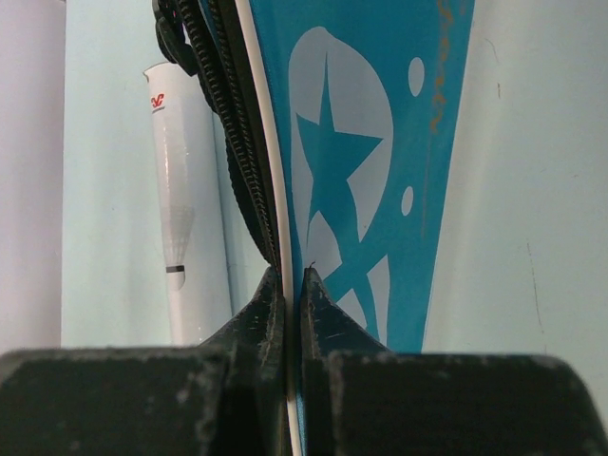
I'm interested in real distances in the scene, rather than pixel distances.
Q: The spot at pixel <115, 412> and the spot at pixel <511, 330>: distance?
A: approx. 32 centimetres
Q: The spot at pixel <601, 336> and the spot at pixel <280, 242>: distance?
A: approx. 26 centimetres
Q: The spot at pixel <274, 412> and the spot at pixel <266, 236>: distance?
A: approx. 6 centimetres
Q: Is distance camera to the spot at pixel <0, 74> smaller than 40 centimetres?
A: no
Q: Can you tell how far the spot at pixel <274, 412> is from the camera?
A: approx. 5 centimetres
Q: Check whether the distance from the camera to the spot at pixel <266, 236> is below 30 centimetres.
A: yes
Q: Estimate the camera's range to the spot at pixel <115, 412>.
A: approx. 3 centimetres
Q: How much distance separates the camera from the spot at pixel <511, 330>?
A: approx. 30 centimetres
